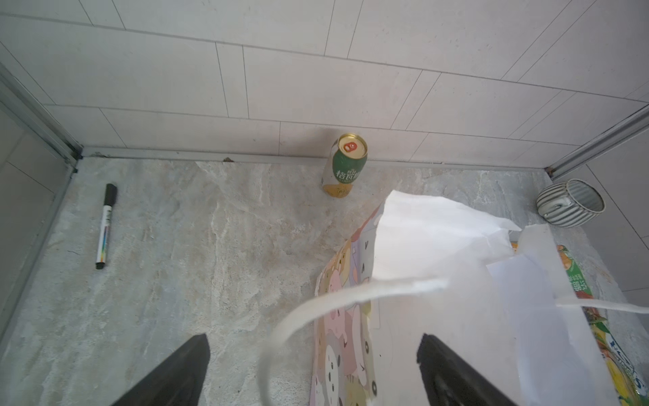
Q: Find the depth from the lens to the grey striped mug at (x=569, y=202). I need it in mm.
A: Approximately 491 mm.
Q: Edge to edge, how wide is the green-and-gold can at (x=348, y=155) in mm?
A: Somewhere near 60 mm.
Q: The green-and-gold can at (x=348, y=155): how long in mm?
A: around 119 mm
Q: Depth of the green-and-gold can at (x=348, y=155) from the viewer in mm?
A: It's about 377 mm away.
